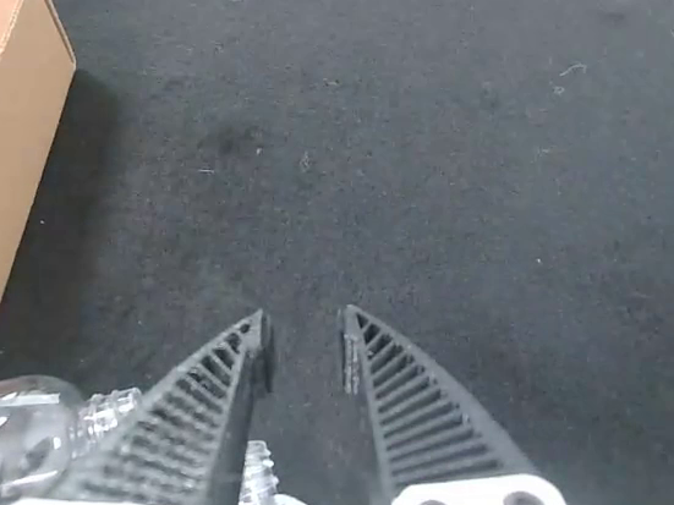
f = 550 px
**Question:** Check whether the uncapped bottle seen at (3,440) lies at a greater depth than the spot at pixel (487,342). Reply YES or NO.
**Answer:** NO

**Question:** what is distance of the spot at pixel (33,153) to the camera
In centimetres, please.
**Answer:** 22.1 centimetres

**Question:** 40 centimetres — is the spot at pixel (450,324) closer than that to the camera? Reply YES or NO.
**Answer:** YES

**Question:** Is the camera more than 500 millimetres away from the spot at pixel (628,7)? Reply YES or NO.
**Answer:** NO

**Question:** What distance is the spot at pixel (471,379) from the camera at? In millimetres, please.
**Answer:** 196 millimetres

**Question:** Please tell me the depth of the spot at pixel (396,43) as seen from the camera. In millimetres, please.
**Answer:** 279 millimetres

